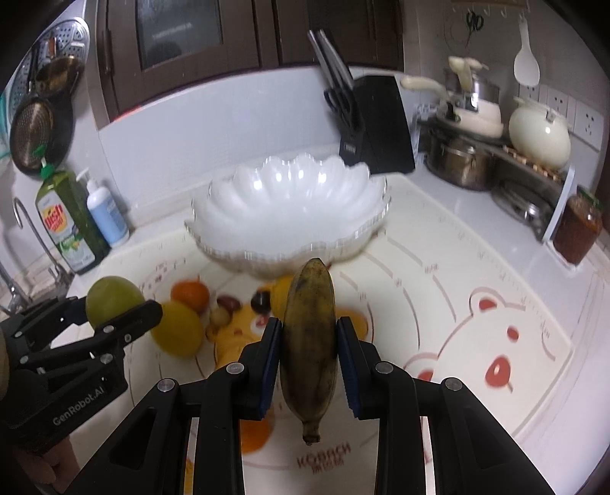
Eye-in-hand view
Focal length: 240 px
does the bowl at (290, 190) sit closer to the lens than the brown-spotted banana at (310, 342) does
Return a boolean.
false

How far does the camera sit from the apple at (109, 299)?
4.3in

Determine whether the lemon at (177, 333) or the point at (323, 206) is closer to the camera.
the lemon at (177, 333)

